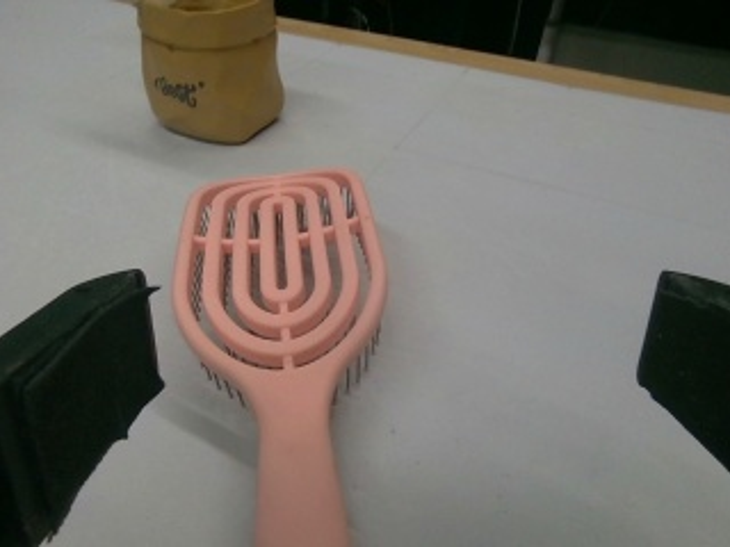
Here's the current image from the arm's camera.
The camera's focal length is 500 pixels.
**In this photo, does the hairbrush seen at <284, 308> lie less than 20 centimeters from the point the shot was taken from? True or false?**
true

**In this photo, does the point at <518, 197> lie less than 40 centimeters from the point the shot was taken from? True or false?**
true

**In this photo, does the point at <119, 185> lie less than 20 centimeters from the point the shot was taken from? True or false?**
false

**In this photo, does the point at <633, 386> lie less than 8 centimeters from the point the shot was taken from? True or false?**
false

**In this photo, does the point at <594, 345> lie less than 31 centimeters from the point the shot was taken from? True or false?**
true

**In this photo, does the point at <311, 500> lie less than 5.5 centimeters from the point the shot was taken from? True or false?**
false

